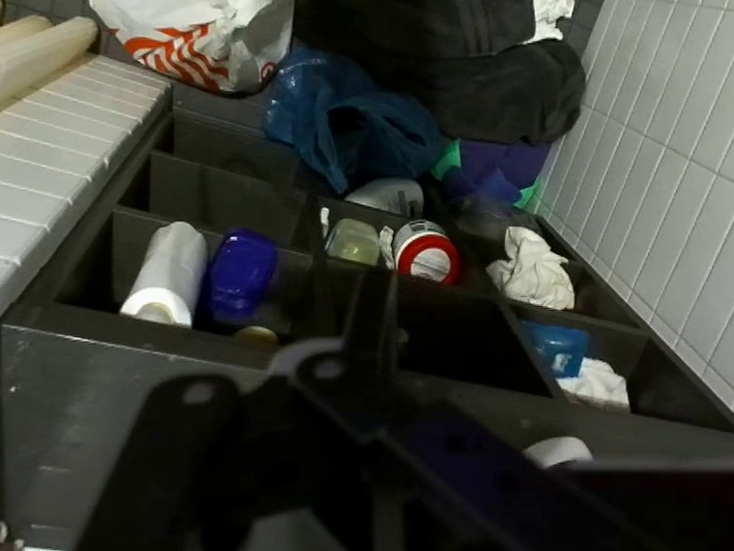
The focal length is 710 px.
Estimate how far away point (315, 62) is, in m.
1.378
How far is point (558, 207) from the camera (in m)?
1.538
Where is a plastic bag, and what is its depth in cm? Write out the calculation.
Pixel: (362, 133)
Endpoints: (272, 82), (422, 173)
Size in pixels = sqrt((422 - 272)^2 + (173 - 82)^2) = 175 px
Real size ≈ 34.2 cm
Depth = focal length * real size / size in pixels = 710 * 34.2 / 175 = 138.8 cm
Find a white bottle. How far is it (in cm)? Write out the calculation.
Pixel: (163, 294)
Endpoints: (142, 265), (201, 280)
Size in pixels = sqrt((201 - 142)^2 + (280 - 265)^2) = 61 px
Real size ≈ 6.2 cm
Depth = focal length * real size / size in pixels = 710 * 6.2 / 61 = 72.2 cm
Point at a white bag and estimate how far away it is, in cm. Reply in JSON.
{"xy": [193, 12], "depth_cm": 121.2}
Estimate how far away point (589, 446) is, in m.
0.715
